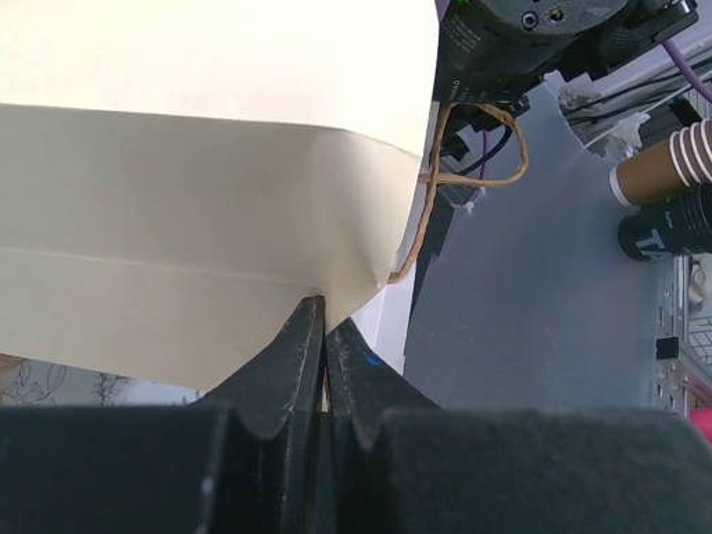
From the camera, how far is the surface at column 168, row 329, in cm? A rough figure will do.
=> Roughly 17 cm
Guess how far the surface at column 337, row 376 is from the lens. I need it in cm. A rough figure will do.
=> Roughly 9 cm
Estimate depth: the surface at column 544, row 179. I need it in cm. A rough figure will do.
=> Roughly 68 cm
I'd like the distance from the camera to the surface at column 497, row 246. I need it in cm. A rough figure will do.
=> Roughly 58 cm
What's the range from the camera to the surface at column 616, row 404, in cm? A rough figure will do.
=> Roughly 64 cm
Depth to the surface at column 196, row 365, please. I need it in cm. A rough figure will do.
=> Roughly 18 cm
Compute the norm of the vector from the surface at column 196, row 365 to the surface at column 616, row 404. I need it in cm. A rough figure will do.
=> Roughly 59 cm
